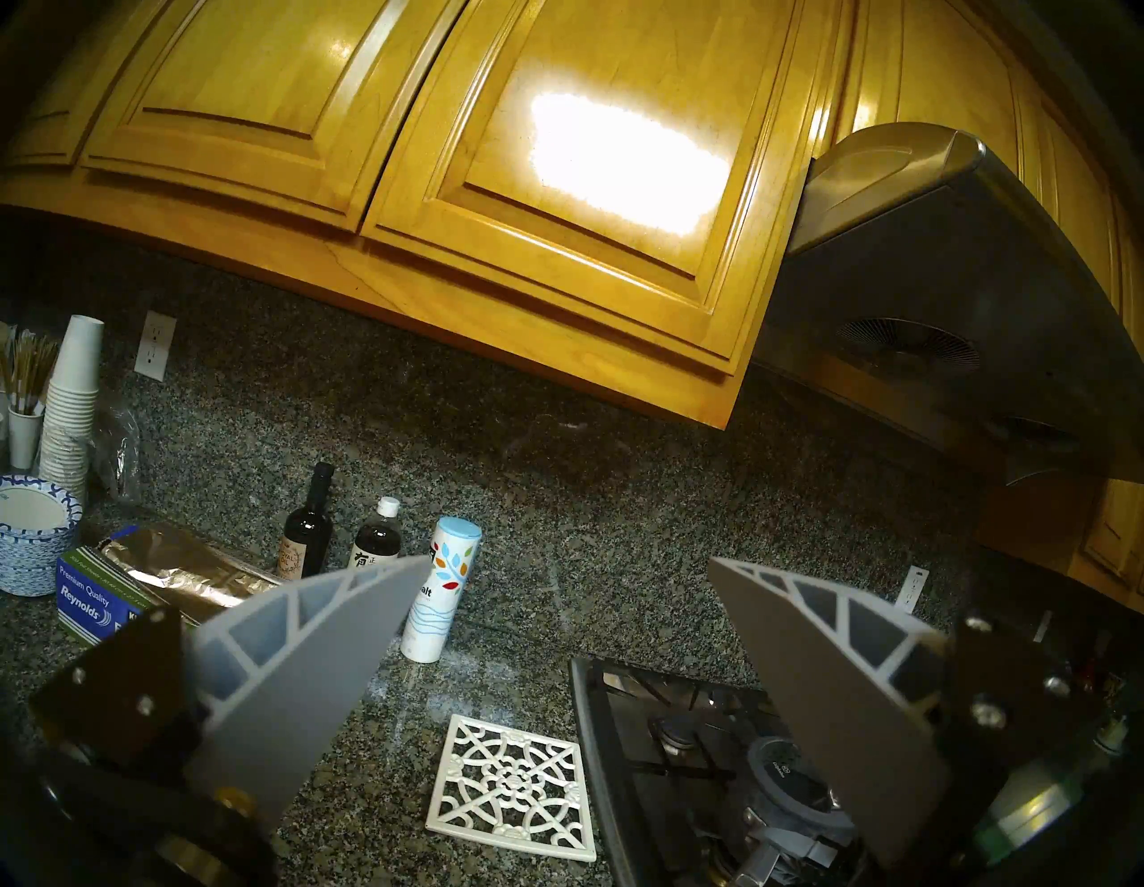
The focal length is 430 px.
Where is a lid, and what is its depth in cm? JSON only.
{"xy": [458, 528], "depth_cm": 61.9}
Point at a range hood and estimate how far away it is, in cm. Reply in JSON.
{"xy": [927, 275], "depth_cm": 39.0}
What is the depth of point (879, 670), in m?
0.06
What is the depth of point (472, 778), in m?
0.42
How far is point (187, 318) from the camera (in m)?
0.64
